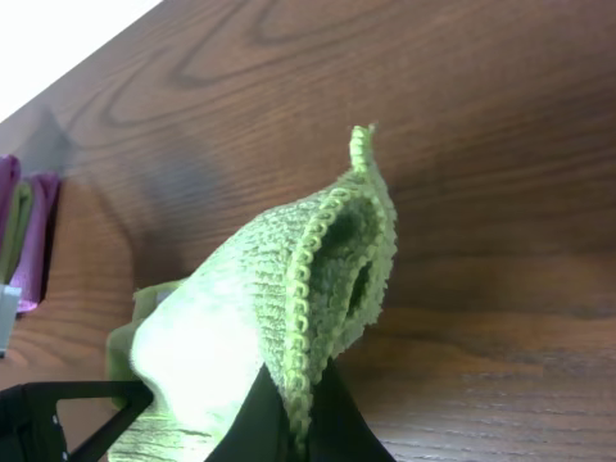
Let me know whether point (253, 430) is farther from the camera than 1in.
yes

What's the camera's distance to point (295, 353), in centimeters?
7.7

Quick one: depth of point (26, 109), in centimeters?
56.3

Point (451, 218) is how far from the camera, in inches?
7.9

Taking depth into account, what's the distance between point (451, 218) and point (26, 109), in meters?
0.610

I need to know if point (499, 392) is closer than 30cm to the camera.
yes

